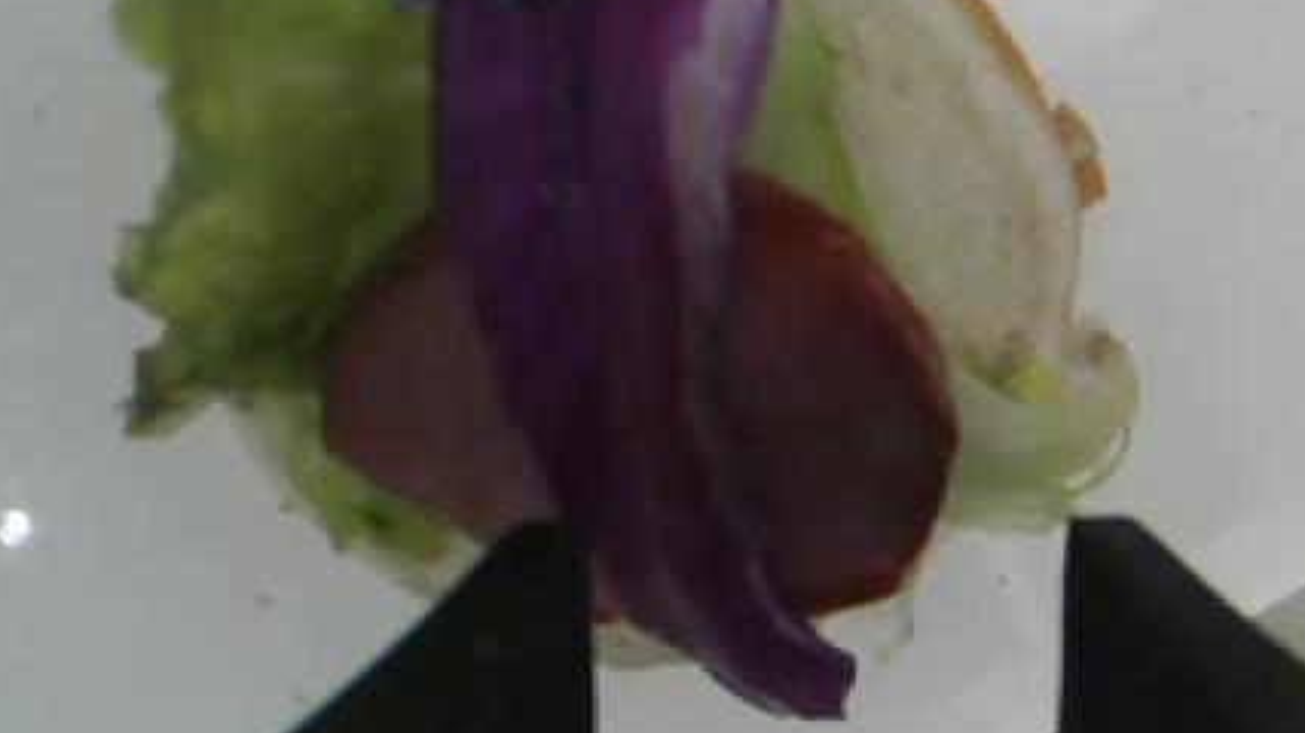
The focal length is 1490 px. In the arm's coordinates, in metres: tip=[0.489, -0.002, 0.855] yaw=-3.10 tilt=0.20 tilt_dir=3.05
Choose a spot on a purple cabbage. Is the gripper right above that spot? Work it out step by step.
Purple cabbage: pixel (603, 16)
Spot straight below the gripper: (787, 507)
Offset right in the image ≈ -0.015 m
Offset up in the image ≈ 0.049 m
Image right, in the arm's axes = (cos(yaw), sin(yaw)) = (cos(-3.10), sin(-3.10)) = (-0.999, -0.042)
Image up, in the arm's axes = (-sin(yaw), cos(yaw)) = (0.042, -0.999)
Move = offset right × image right + offset up × image up = -0.015 × (-0.999, -0.042) + 0.049 × (0.042, -0.999) = (0.017, -0.048) m
Goal = tip + move = (0.489, -0.002) + (0.017, -0.048) = (0.506, -0.050) m
Distance to move = √(0.017² + (-0.048)²) = 0.051 m
Lined up (within 0.02 m)? 0.051 ≥ 0.02, so no
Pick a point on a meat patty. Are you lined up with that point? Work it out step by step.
Meat patty: pixel (832, 368)
Spot straight below the gripper: (787, 507)
Offset right in the image ≈ 0.005 m
Offset up in the image ≈ 0.015 m
Image right, in the arm's axes = (cos(yaw), sin(yaw)) = (cos(-3.10), sin(-3.10)) = (-0.999, -0.042)
Image up, in the arm's axes = (-sin(yaw), cos(yaw)) = (0.042, -0.999)
Move = offset right × image right + offset up × image up = 0.005 × (-0.999, -0.042) + 0.015 × (0.042, -0.999) = (-0.004, -0.015) m
Goal = tip + move = (0.489, -0.002) + (-0.004, -0.015) = (0.485, -0.017) m
Distance to move = √((-0.004)² + (-0.015)²) = 0.016 m
Lined up (within 0.02 m)? 0.016 < 0.02, so yes
